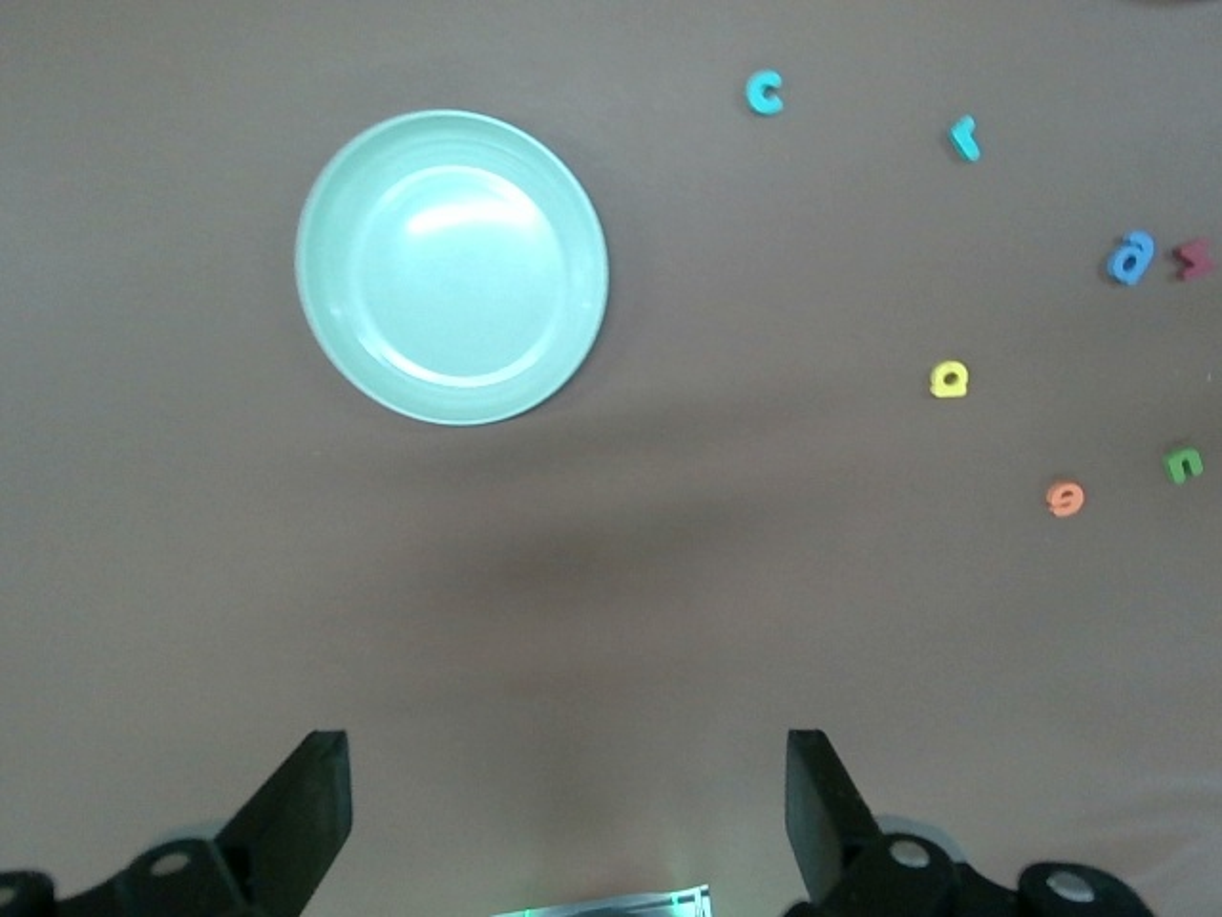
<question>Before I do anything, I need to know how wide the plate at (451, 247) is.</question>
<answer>Around 19.7 centimetres, I'd say.</answer>
